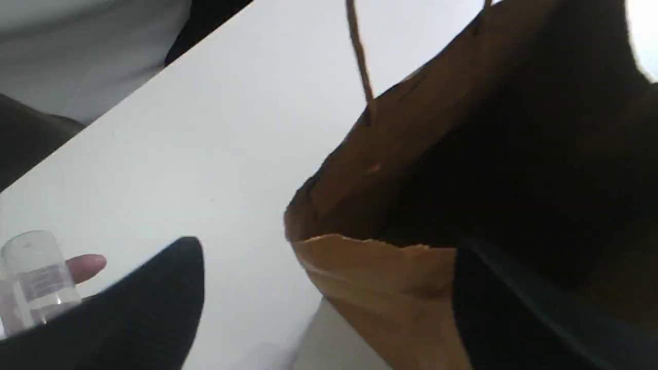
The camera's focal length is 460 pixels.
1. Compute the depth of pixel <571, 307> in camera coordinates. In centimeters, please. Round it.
About 8 cm from the camera.
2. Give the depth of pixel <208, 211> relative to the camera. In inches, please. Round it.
Estimated at 18 in.
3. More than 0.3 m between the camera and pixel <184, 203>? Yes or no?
yes
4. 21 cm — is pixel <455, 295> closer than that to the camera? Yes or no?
yes
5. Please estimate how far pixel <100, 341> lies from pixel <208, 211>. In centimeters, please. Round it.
approx 40 cm
